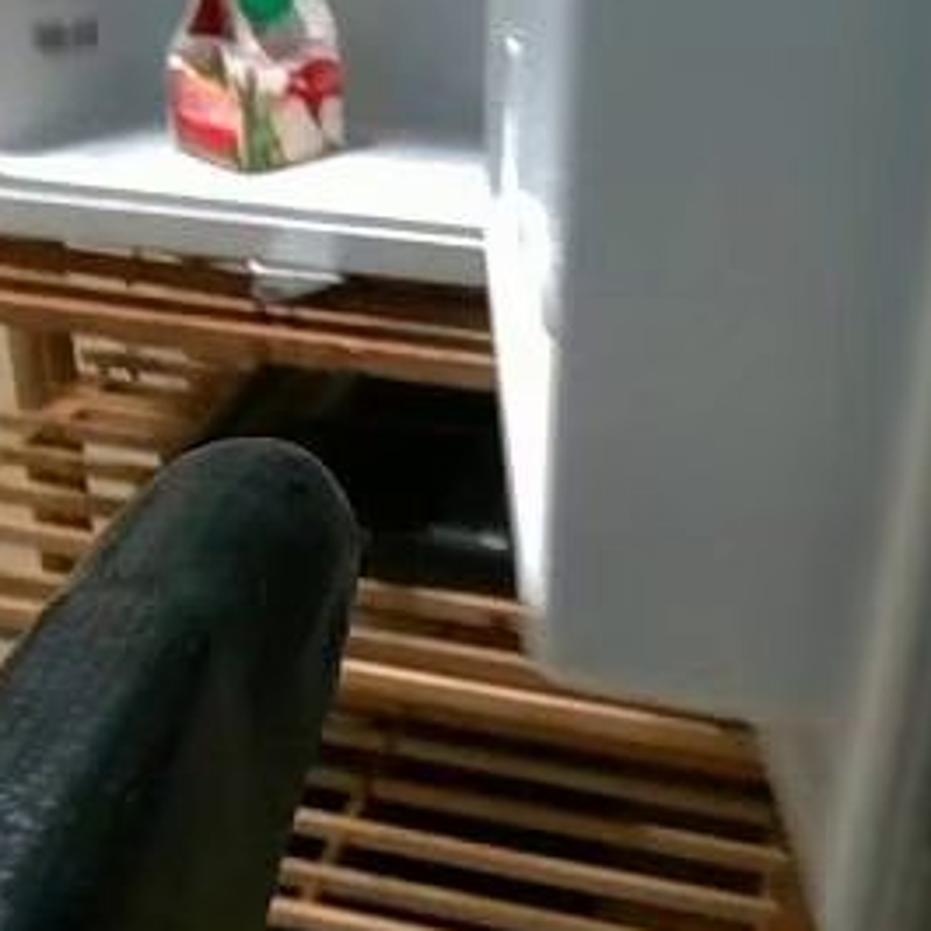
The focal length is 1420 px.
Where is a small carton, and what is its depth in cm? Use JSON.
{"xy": [257, 71], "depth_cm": 71.2}
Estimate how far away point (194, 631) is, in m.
0.07
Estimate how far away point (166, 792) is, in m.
0.07
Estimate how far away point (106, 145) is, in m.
0.76
